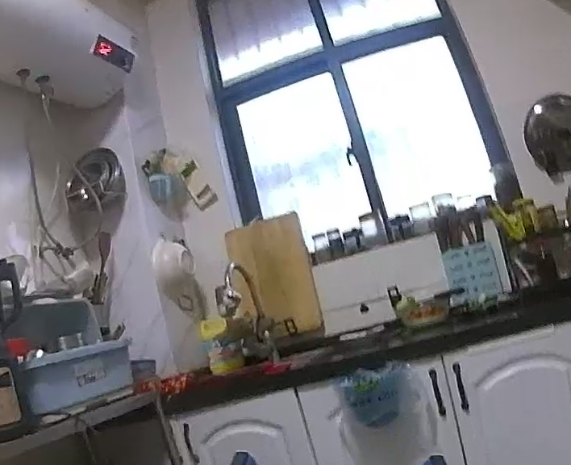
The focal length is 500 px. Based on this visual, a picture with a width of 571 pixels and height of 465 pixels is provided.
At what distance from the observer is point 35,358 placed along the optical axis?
3.603 feet

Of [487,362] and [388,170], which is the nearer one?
[487,362]

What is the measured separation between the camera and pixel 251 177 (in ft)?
7.357

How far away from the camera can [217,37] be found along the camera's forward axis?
2.431m

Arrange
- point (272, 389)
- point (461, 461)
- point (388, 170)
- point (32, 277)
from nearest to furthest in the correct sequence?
point (461, 461), point (272, 389), point (32, 277), point (388, 170)

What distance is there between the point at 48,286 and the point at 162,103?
1.149 meters

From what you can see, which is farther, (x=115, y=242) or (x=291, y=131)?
(x=291, y=131)

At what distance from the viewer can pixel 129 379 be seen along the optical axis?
1.417 meters

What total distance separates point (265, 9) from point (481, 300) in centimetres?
175.7

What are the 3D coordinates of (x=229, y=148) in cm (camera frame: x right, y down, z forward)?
(-25.7, -39.0, 224.6)

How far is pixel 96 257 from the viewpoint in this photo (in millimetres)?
1801

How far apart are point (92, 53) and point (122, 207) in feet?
2.036

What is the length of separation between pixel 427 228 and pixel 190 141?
1.098 metres

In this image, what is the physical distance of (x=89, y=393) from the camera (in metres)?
1.238

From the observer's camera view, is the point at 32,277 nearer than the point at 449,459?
No

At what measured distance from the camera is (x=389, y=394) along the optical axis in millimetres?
1163

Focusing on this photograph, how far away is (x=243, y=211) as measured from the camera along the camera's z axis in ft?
7.141

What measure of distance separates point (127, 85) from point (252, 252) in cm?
91.9

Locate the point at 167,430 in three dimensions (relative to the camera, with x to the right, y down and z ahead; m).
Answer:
(-0.371, 0.582, 1.388)

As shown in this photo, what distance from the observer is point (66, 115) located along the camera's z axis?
1932 millimetres

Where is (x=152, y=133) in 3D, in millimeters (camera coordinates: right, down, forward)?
(-583, -450, 2105)

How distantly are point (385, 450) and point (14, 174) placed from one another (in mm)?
1550

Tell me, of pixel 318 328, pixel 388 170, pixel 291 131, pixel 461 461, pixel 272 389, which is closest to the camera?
pixel 461 461
